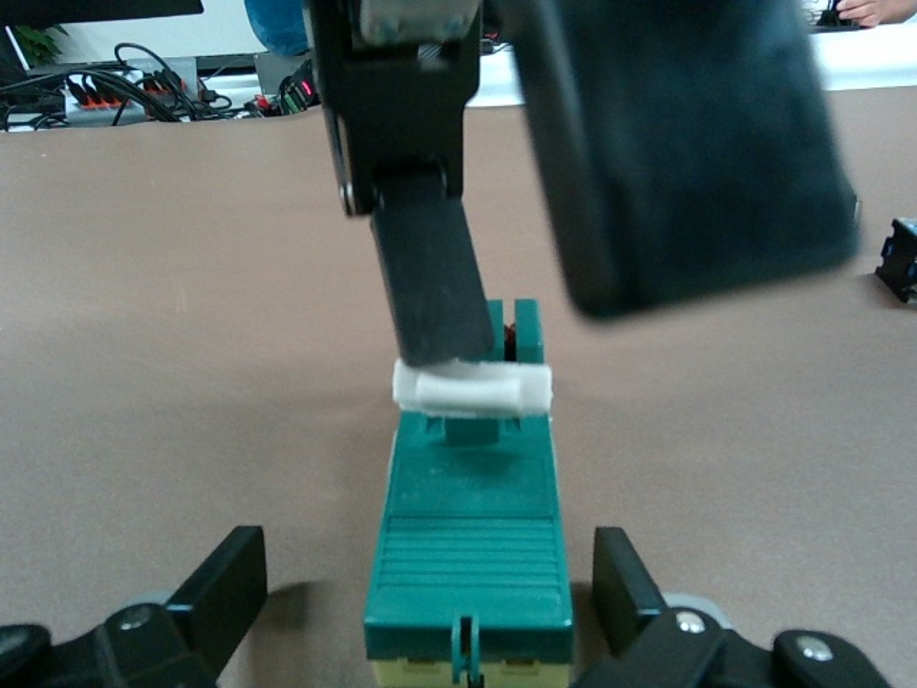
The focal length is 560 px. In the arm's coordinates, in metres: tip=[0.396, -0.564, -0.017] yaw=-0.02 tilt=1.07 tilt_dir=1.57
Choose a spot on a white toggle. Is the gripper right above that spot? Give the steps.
White toggle: at (473, 390)
Spot straight below the gripper: (428, 560)
Gap right in the image ≈ 0.015 m
Gap up in the image ≈ -0.001 m
Image right, in the arm's axes = (cos(yaw), sin(yaw)) = (cos(-0.02), sin(-0.02)) = (1.000, -0.020)
Image up, in the arm's axes = (-sin(yaw), cos(yaw)) = (0.020, 1.000)
Move = gap right × image right + gap up × image up = 0.015 × (1.000, -0.020) + (-0.001) × (0.020, 1.000) = (0.015, -0.001) m
Goal = tip + move = (0.396, -0.564) + (0.015, -0.001) = (0.411, -0.565) m
Distance to move = √(0.015² + (-0.001)²) = 0.015 m
Lined up (within 0.02 m)? 0.015 < 0.02, so yes
